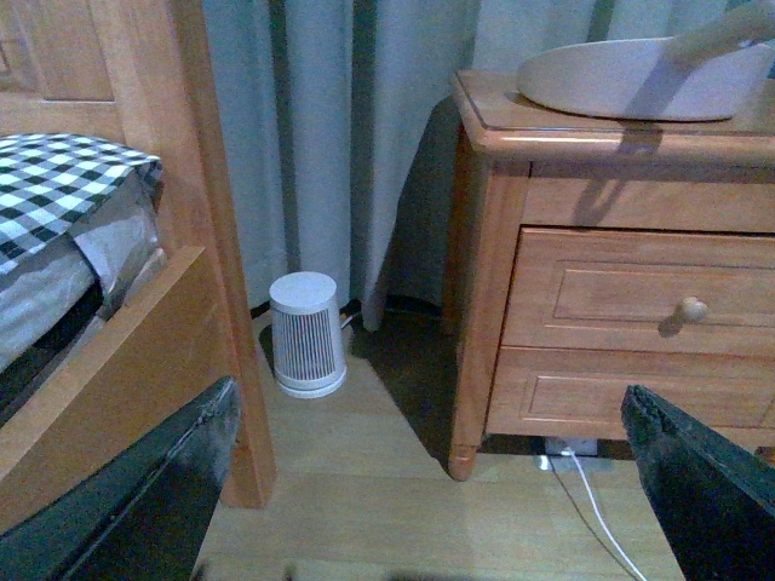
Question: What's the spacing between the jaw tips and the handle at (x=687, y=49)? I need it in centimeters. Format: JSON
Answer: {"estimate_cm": 44.3}

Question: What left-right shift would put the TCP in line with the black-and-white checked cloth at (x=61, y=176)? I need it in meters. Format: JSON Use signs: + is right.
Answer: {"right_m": -0.220}

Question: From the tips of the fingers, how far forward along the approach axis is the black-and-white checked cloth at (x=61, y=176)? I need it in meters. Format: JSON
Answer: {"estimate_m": 0.231}

